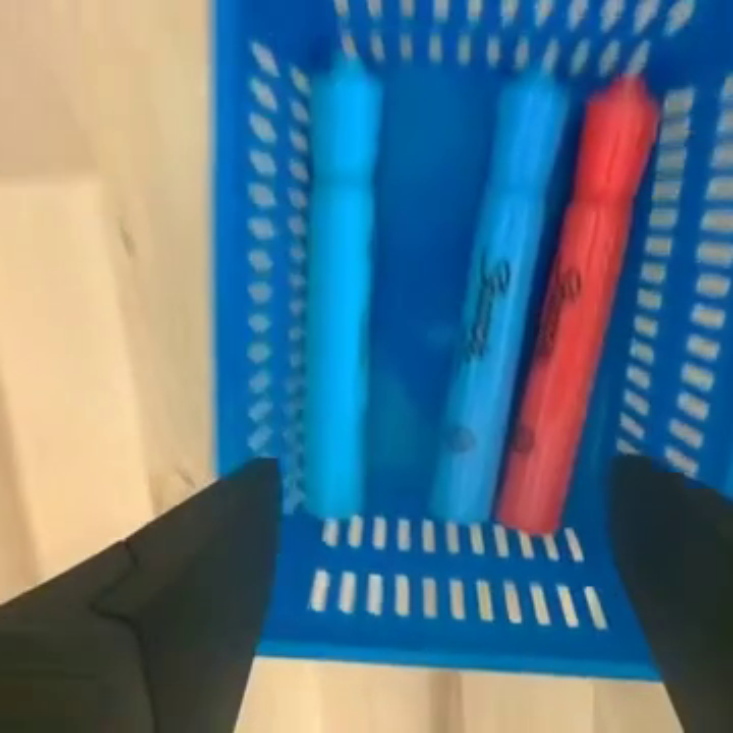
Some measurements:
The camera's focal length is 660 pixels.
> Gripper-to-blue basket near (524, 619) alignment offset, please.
2.4 cm right; 6.0 cm down
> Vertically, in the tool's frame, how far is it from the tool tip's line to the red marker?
1.4 cm up
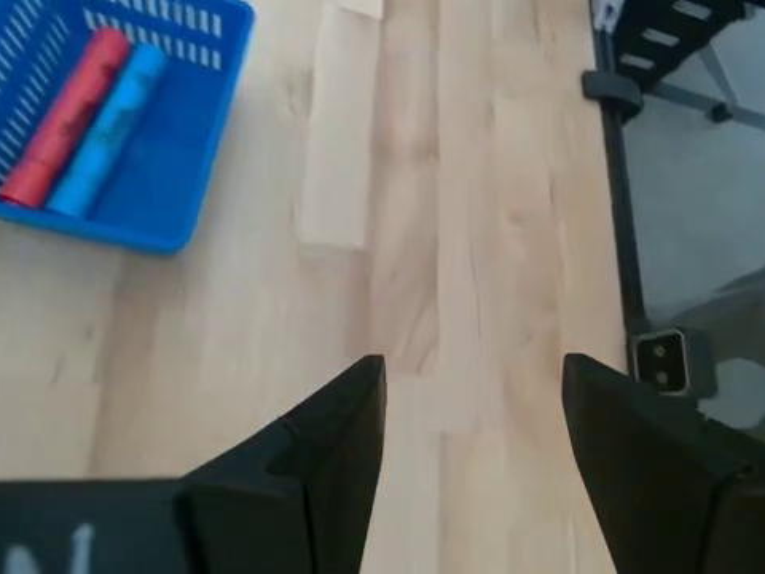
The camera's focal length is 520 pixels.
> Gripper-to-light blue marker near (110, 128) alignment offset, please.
18.9 cm left; 4.4 cm up
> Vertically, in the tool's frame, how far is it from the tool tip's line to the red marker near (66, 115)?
5.1 cm up
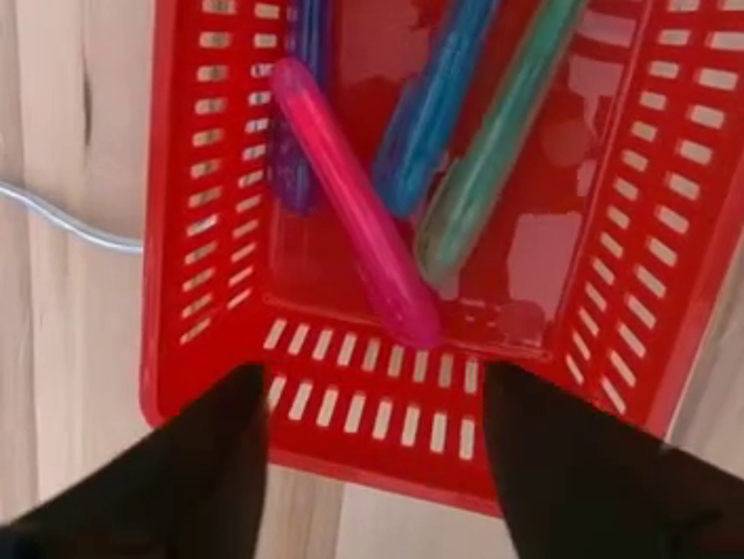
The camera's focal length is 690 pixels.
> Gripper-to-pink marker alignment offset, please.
0.2 cm left; 1.3 cm up
